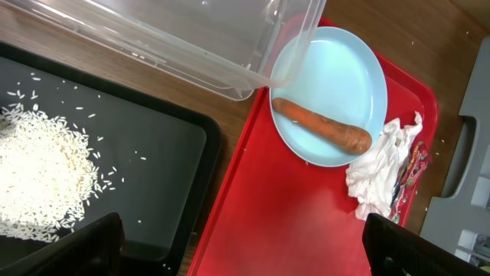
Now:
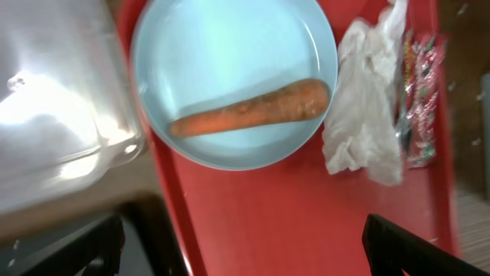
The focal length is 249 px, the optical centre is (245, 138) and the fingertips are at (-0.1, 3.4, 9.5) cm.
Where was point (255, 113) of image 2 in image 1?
[329, 126]
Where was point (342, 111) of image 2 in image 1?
[364, 163]
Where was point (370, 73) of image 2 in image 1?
[396, 149]
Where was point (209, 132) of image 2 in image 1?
[297, 120]
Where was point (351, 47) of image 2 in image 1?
[391, 129]
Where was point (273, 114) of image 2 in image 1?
[339, 134]
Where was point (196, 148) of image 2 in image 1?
[281, 125]
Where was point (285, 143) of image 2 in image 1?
[324, 160]
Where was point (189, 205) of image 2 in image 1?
[241, 159]
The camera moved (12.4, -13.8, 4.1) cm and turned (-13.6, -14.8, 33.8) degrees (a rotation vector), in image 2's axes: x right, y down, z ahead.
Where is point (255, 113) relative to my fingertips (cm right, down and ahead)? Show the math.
In image 1: (329, 126)
Lens distortion: small
Corrected for the turn = (329, 126) rotated by (13.6, 14.8, -33.8) degrees = (369, -13)
Disparity in y = -13 - 113 = -126 px
Pixels from centre = -13 - 138 = -151 px
Depth = (focal length * move down - pixels from centre * move ahead) / disparity = (249 * (-13.8) - (-151) * 4.1) / (-126) = (-3436.2 - (-619.1)) / (-126) = -2817.1 / (-126) = 22.4 cm
Right of the camera = (x - centre x) * depth / focal length = (255 - 245) * 22.4 / 249 = 0.9 cm
Down from the camera = (y - centre y) * depth / focal length = (113 - 138) * 22.4 / 249 = -2.2 cm
Offset = (right, down, depth) - fingertips = (0.9, -2.2, 22.4) - (-0.1, 3.4, 9.5) = (1.0, -5.6, 12.9) cm
Between the fingers? no
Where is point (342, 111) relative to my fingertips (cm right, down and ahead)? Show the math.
In image 1: (364, 163)
Lens distortion: small
Corrected for the turn = (364, 163) rotated by (13.6, 14.8, -33.8) degrees = (433, -3)
Disparity in y = -3 - 111 = -114 px
Pixels from centre = -3 - 138 = -141 px
Depth = (focal length * move down - pixels from centre * move ahead) / disparity = (249 * (-13.8) - (-141) * 4.1) / (-114) = (-3436.2 - (-578.1)) / (-114) = -2858.1 / (-114) = 25.1 cm
Right of the camera = (x - centre x) * depth / focal length = (342 - 245) * 25.1 / 249 = 9.8 cm
Down from the camera = (y - centre y) * depth / focal length = (111 - 138) * 25.1 / 249 = -2.7 cm
Offset = (right, down, depth) - fingertips = (9.8, -2.7, 25.1) - (-0.1, 3.4, 9.5) = (9.9, -6.1, 15.6) cm
Between the fingers? no
